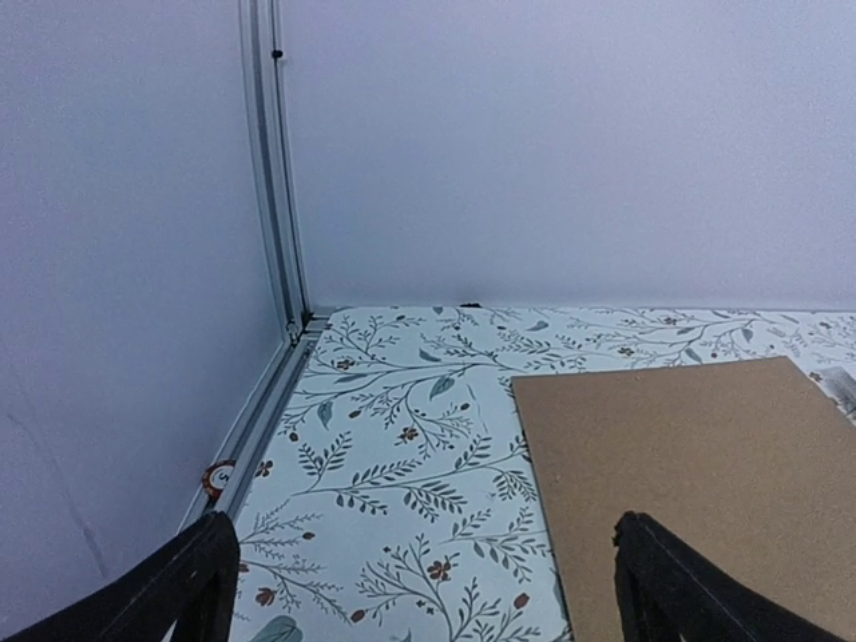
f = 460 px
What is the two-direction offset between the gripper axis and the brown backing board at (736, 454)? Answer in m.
right by 0.23 m; down by 0.12 m

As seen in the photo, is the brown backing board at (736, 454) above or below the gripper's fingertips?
above

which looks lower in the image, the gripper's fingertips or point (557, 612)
point (557, 612)

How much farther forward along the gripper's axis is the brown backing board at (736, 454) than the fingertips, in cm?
14 cm

